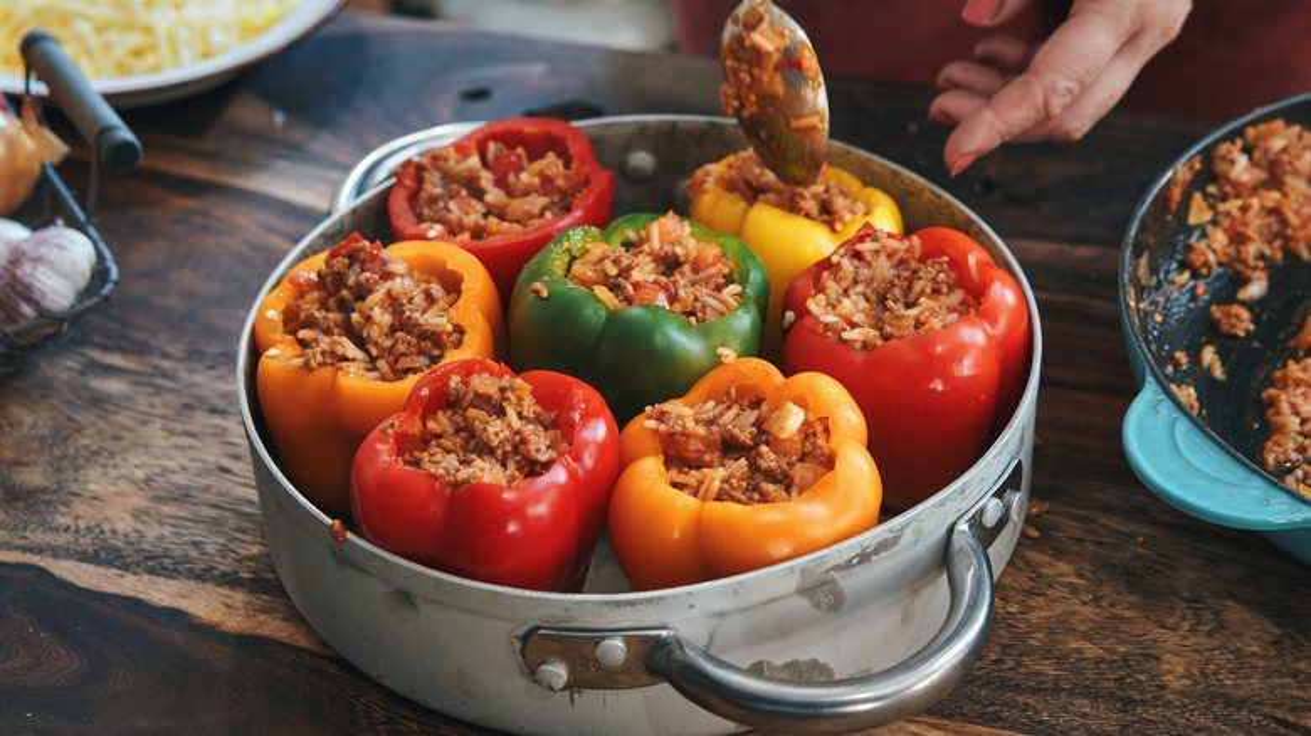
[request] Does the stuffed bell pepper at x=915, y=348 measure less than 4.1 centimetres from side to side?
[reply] Nope
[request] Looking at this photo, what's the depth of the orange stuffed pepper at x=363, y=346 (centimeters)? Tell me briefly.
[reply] Close to 59.5 centimetres.
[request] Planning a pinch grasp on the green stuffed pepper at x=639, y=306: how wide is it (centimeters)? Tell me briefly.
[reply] About 9.1 centimetres across.
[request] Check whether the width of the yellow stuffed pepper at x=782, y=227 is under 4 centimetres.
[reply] Nope
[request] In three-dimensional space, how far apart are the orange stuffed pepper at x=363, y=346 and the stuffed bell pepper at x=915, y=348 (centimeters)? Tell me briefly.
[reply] About 18.7 centimetres apart.
